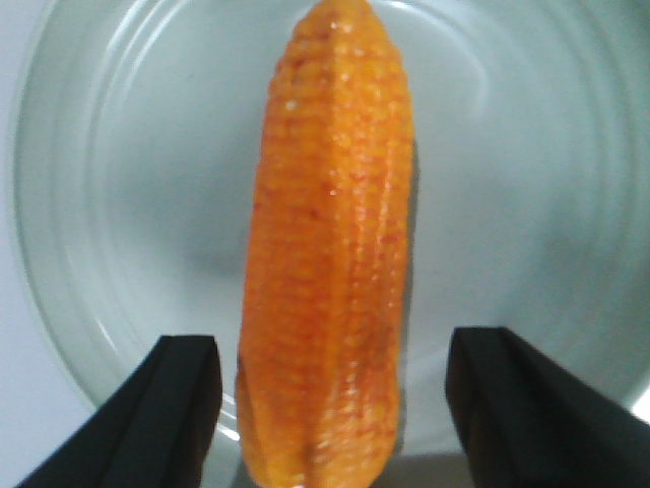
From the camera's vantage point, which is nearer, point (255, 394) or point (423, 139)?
point (255, 394)

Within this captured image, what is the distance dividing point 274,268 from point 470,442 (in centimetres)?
5.6

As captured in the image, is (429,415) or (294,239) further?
(429,415)

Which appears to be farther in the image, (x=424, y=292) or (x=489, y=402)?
(x=424, y=292)

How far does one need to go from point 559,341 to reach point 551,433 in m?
0.067

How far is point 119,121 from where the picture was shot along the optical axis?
0.170 metres

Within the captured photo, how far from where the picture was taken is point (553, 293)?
14.2cm

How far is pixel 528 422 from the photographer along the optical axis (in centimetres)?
8.3

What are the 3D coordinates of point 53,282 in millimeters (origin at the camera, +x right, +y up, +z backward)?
(-89, -16, -166)

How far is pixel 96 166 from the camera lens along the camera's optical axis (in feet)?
0.565

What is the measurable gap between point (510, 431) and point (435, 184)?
0.273ft

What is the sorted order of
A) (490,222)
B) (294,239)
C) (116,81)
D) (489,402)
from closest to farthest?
(489,402), (294,239), (490,222), (116,81)

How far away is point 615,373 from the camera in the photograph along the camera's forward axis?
12.6cm

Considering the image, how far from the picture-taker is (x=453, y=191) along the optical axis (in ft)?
0.487

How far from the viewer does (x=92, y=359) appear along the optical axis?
6.56 inches

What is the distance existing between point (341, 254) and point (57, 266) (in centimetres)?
10.5

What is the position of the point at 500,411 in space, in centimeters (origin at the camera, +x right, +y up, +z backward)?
(3.0, -3.0, -8.5)

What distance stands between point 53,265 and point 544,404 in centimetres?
15.1

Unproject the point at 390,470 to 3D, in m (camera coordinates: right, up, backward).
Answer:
(0.021, -0.072, -0.152)

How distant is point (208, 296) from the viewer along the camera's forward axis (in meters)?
0.172

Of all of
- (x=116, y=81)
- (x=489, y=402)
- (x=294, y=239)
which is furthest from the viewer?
(x=116, y=81)

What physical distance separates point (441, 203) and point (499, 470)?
0.083m

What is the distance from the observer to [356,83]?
0.378ft
